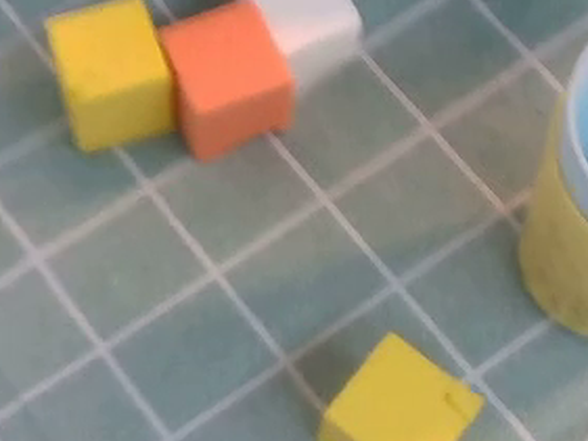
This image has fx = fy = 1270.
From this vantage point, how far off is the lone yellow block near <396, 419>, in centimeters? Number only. 38
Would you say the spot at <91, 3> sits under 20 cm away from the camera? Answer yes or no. No.
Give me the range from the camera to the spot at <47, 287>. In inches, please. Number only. 17
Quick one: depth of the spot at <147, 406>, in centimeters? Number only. 41
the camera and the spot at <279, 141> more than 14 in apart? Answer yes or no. Yes.
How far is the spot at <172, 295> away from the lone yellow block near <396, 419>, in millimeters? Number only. 92
